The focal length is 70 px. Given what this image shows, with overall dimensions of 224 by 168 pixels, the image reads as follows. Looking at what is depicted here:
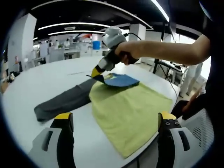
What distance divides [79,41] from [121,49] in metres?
6.535

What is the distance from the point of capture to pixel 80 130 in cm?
16.2

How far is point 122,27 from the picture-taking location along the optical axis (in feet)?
16.060

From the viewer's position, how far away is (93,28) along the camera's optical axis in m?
5.316

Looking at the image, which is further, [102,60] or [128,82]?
[128,82]

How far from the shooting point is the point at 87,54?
2206mm

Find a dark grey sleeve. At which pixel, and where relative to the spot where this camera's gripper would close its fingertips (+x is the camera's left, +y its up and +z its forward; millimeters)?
(65, 101), offset (193, -25, 114)

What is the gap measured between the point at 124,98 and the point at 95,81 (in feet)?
0.625

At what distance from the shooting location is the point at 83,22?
3.551 m

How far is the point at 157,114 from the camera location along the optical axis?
241 millimetres

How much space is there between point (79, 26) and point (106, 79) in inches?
266.36

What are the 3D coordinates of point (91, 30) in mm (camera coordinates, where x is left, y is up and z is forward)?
(2141, 4720, 5349)

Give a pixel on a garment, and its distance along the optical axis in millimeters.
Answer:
[129,108], 263 millimeters

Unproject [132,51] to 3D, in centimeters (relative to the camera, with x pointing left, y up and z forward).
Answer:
(-4.9, 8.7, 19.5)

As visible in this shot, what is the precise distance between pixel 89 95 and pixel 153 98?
11.89 inches

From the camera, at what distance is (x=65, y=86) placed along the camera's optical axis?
334 mm

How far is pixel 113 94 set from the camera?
331 millimetres

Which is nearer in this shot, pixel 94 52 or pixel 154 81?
pixel 154 81

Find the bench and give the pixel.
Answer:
[42,84]

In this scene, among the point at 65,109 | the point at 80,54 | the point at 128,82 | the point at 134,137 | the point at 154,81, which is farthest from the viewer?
the point at 80,54
